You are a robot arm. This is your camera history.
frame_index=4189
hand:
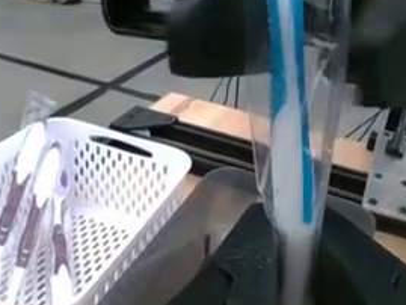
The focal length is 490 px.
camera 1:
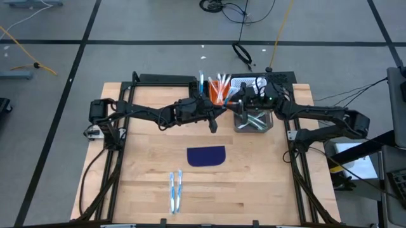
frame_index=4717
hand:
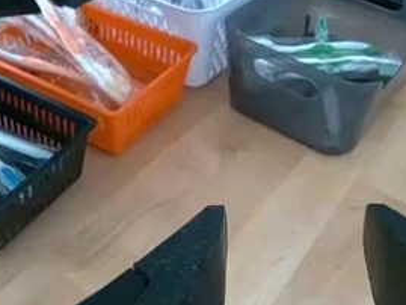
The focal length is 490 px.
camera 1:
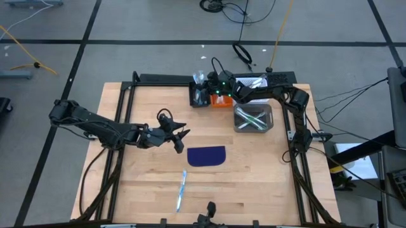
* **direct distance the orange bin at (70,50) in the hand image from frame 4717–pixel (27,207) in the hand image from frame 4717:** 6 in
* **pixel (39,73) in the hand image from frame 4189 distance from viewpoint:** 110 in
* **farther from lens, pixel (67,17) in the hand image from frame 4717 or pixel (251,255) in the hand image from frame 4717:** pixel (67,17) in the hand image from frame 4717
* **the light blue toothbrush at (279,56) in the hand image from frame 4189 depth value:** 3 in
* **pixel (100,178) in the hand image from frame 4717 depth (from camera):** 15 in
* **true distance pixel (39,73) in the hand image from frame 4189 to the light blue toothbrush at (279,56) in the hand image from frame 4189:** 114 in
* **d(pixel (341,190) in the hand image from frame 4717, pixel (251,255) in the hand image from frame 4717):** 4 in
